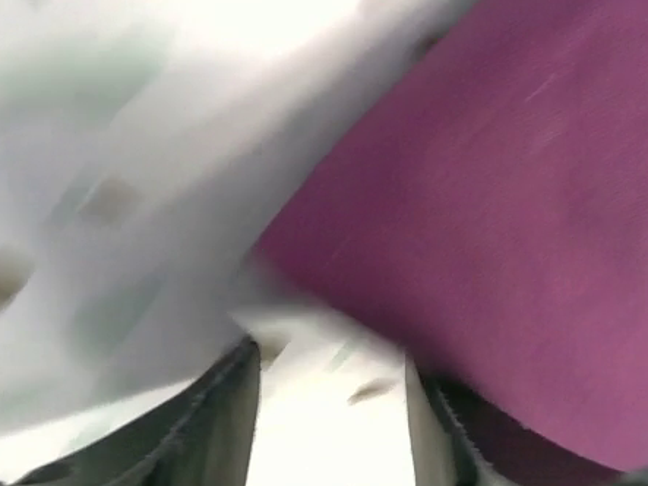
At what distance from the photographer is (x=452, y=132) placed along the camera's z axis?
0.375 feet

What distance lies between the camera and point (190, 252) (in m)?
0.122

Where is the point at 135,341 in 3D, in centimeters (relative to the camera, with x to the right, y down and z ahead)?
(-4.2, 2.2, 13.1)

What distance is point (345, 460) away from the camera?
0.726 ft

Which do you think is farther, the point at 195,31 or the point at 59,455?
the point at 59,455

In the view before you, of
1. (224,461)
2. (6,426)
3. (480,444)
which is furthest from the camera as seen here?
(6,426)

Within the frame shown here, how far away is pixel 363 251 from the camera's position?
4.78 inches

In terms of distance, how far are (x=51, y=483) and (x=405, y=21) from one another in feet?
0.313

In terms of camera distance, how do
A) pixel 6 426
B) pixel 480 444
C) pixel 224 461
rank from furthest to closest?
1. pixel 6 426
2. pixel 224 461
3. pixel 480 444

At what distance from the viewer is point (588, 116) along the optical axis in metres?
0.119

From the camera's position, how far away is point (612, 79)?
0.382 ft

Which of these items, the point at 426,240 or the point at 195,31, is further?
the point at 426,240

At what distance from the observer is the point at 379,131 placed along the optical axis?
0.117 meters

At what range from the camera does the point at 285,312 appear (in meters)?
0.149

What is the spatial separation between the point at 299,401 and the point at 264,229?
74 mm

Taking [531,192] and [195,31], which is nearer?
[195,31]

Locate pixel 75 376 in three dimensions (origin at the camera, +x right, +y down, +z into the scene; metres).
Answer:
(-0.055, 0.030, 0.129)

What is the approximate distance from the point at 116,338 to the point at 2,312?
0.024 metres

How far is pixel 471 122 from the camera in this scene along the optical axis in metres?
0.114

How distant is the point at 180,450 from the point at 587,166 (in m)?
0.101

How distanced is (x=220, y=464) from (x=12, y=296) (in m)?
0.050

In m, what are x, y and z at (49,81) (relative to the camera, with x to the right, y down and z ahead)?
(-0.042, -0.025, 0.090)

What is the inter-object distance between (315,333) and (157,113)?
3.17 inches
